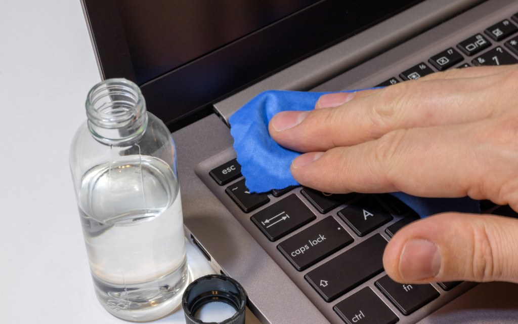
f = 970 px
> Calculate the distance from the keyboard key seen at 348,268 to the clear glass bottle seen at 130,203. (in inches) Tell me briefly.
About 3.2 inches, straight-line.
> how wide the clear glass bottle seen at 130,203 is in inches? Tell me briefly.
Probably around 1.4 inches.
> Camera-to-blue microfiber cloth seen at 278,158 range in inches? Tell me briefly.
The depth is 14.8 inches.
> Estimate depth: the keyboard key seen at 348,268. (in inches) Tell me briefly.
That's 13.6 inches.
> From end to end, how long is the clear glass bottle seen at 130,203 in inches? Tell me briefly.
3.3 inches end to end.
